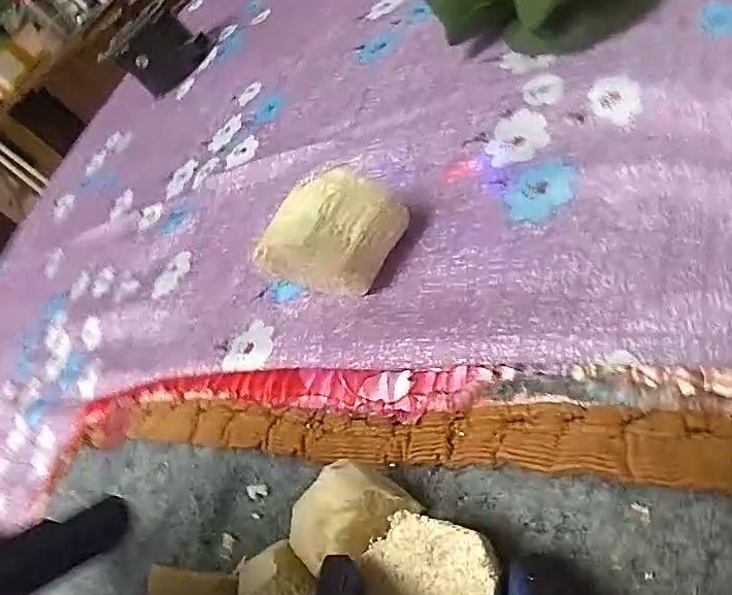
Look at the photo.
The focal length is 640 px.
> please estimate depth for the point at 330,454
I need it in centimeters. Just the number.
16
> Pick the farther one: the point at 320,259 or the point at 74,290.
point at 74,290
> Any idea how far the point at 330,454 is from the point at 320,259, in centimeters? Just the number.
6
